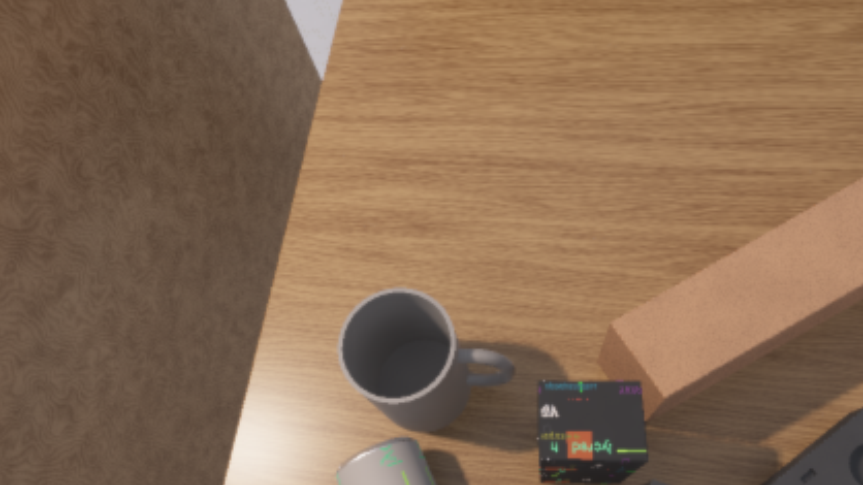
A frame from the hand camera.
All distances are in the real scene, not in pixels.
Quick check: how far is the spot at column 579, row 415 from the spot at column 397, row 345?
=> roughly 20.1 cm
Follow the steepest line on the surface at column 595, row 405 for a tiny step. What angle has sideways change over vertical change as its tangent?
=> roughly 90 deg
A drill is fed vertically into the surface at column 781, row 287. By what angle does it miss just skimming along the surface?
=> roughly 90 deg
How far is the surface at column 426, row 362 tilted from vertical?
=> roughly 90 deg
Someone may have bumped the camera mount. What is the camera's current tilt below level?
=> roughly 63 deg
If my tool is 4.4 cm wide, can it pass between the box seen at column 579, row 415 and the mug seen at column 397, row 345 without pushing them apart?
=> nope
